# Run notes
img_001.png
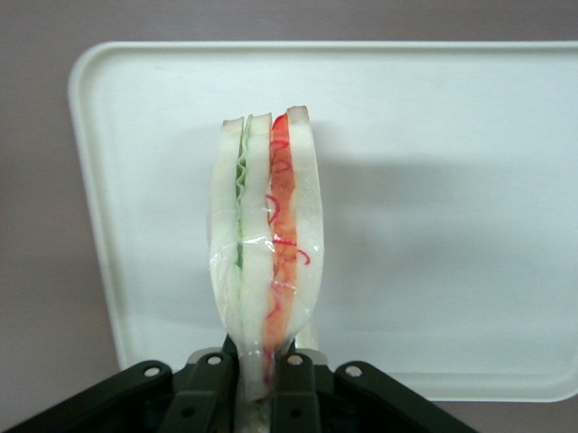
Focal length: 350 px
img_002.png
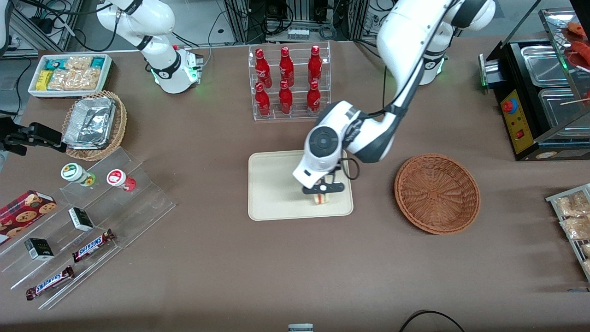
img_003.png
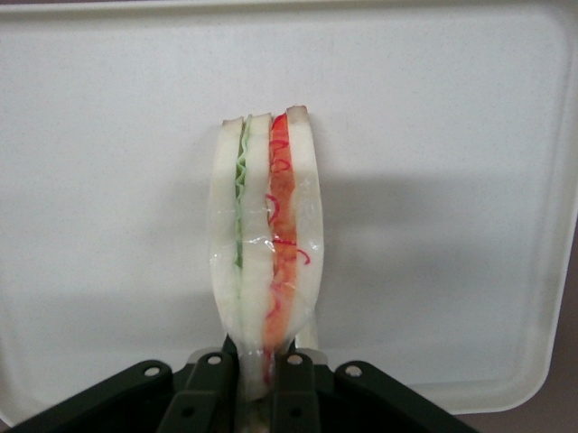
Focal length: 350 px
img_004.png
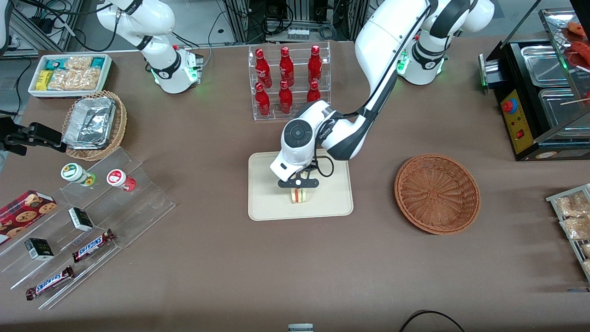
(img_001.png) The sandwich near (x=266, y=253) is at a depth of 14.4 centimeters.
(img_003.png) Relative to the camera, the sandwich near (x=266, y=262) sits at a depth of 14.1 centimeters.
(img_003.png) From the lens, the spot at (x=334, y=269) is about 22.6 centimeters away.
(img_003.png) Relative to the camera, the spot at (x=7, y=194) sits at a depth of 20.7 centimeters.
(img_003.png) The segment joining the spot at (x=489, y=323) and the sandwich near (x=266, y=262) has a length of 18.5 centimeters.
